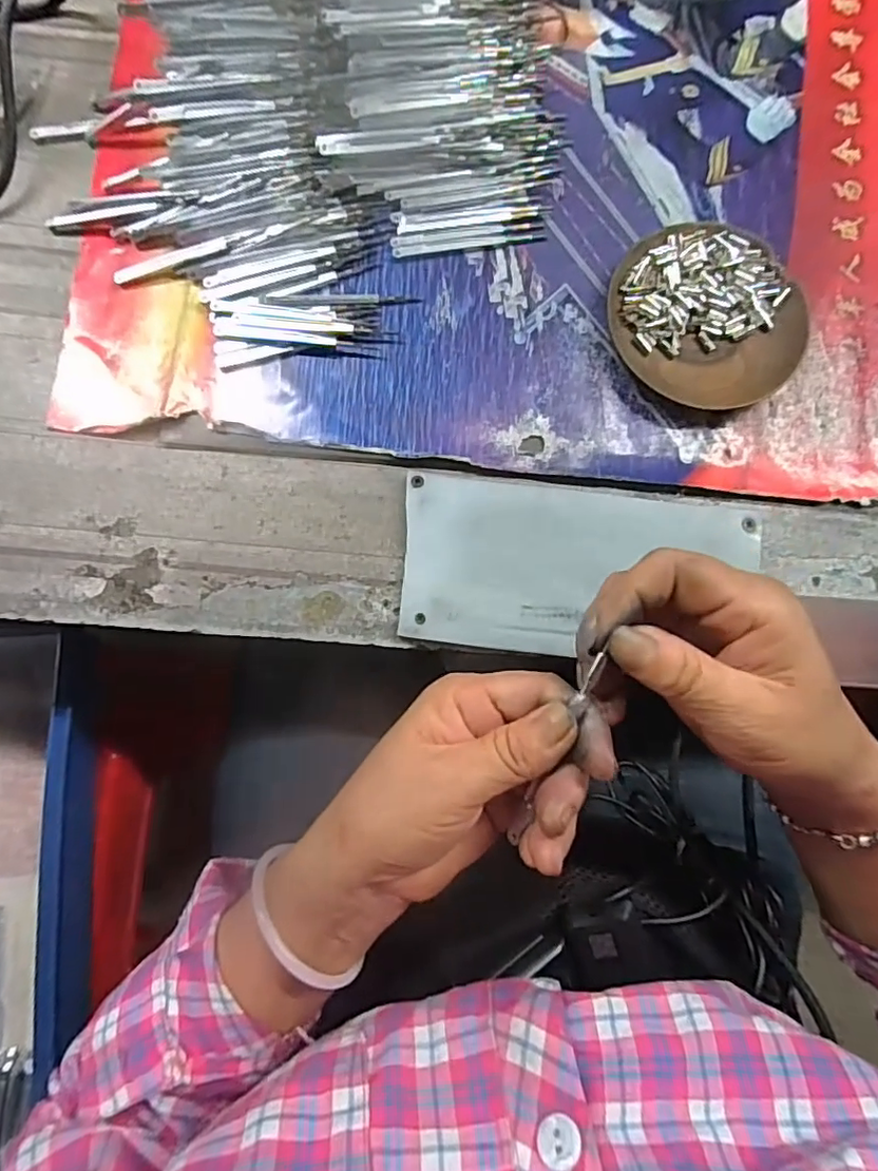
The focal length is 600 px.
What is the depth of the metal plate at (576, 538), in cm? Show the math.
Opposite edges: (405, 528), (759, 567)
Physical span ≈ 20.0 cm
Span in pixels = √((759 − 405)² + (567 − 528)²) = 356 px
Depth = focal length × physical span / span in pixels = 600 × 20.0 / 356 = 33.7 cm
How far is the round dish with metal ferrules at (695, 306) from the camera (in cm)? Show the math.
Opposite edges: (606, 317), (809, 317)
Physical span ≈ 12.1 cm
Span in pixels = 809 − 606 = 203 px
Depth = focal length × physical span / span in pixels = 600 × 12.1 / 203 = 35.8 cm
